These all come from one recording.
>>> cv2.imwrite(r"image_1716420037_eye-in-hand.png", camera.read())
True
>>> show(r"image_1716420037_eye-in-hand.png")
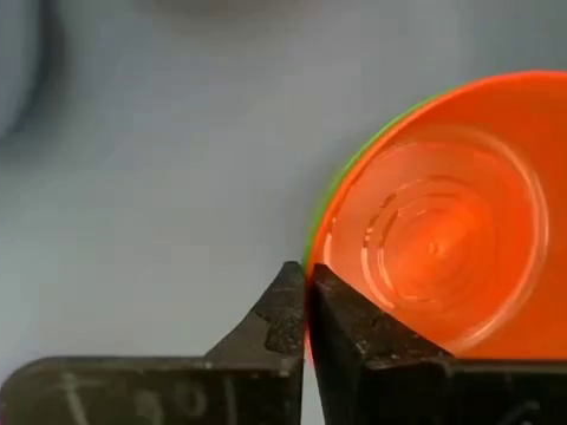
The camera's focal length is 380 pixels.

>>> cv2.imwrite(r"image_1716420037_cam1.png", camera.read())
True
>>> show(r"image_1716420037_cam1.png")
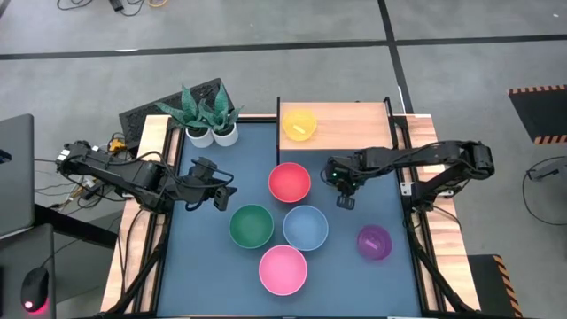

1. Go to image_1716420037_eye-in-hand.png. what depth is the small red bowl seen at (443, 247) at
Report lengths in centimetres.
roughly 13.8 centimeters
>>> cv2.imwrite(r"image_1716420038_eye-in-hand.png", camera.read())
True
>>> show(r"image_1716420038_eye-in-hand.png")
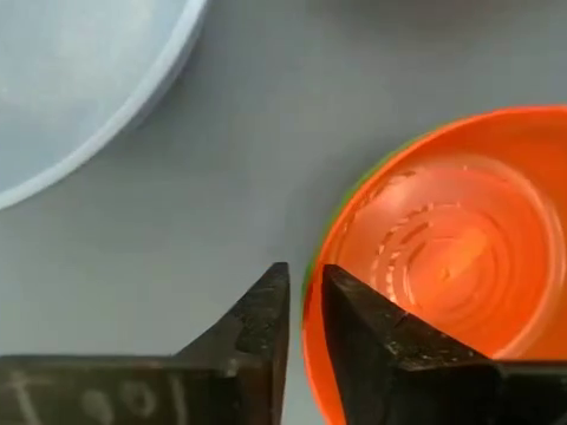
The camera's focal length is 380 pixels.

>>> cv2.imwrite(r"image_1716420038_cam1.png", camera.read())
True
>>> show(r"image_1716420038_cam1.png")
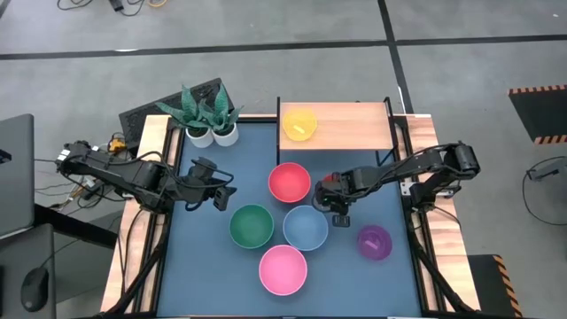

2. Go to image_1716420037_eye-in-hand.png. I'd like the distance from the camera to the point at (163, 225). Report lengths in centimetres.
roughly 17.2 centimeters
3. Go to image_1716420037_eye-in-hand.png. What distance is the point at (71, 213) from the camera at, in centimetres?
roughly 17.0 centimeters
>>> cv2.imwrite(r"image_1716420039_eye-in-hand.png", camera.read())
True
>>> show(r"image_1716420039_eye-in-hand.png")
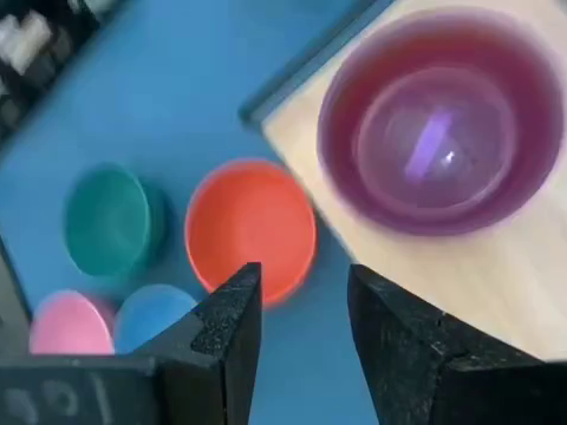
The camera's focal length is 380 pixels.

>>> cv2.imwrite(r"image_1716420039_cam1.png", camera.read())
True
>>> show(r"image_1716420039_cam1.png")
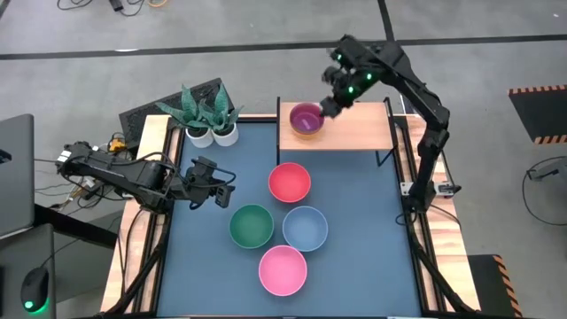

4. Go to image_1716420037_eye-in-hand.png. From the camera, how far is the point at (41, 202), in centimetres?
roughly 16.9 centimeters
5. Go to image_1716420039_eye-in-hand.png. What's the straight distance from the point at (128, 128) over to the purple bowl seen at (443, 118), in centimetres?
roughly 48.8 centimeters
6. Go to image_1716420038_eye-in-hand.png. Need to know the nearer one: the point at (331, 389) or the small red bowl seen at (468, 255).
the point at (331, 389)
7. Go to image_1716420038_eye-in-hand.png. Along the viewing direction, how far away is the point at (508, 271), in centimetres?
roughly 14.3 centimeters
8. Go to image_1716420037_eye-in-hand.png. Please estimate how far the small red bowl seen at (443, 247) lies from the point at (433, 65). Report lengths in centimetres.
roughly 8.7 centimeters
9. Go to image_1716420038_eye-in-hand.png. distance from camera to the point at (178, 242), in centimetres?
roughly 14.2 centimeters
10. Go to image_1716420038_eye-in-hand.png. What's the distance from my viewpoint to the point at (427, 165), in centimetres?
roughly 13.0 centimeters
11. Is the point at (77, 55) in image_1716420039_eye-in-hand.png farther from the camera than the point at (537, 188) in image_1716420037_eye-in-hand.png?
yes
